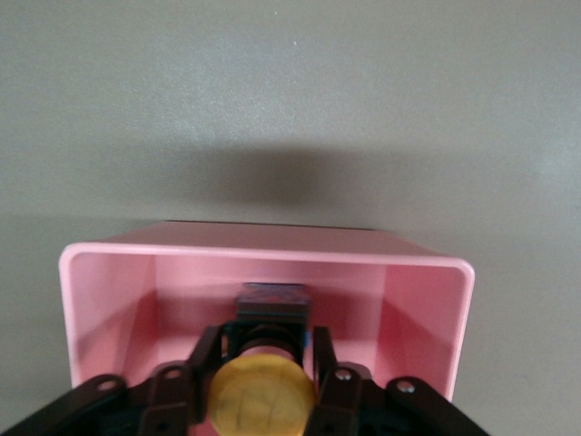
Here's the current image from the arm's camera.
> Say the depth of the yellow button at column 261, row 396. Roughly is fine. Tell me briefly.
The yellow button at column 261, row 396 is at a depth of 5 inches.
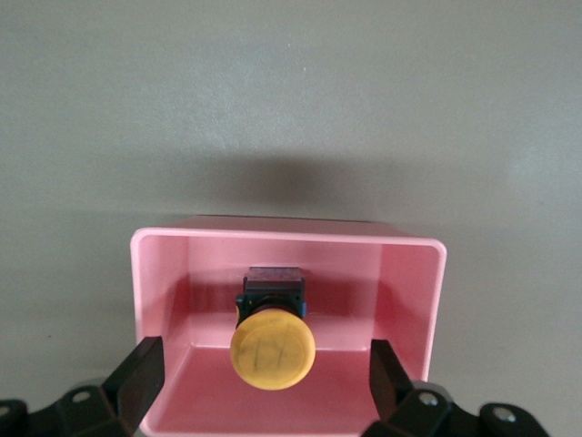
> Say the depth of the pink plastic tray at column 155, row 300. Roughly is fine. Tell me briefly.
The pink plastic tray at column 155, row 300 is at a depth of 7 inches.
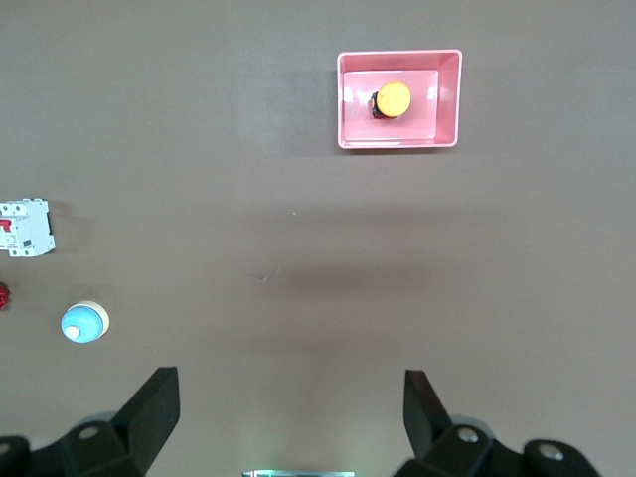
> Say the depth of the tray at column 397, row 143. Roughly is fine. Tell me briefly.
The tray at column 397, row 143 is at a depth of 20 inches.
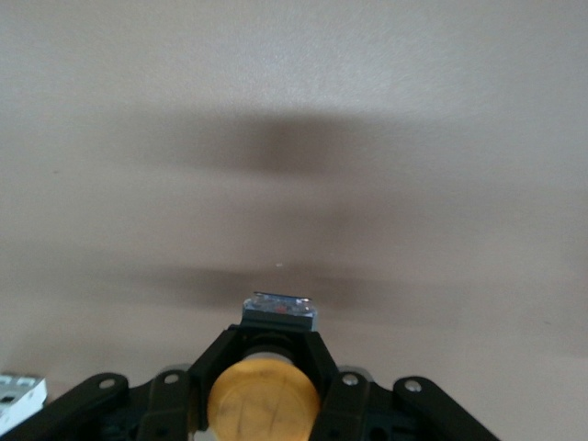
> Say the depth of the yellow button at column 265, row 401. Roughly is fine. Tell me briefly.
The yellow button at column 265, row 401 is at a depth of 5 inches.
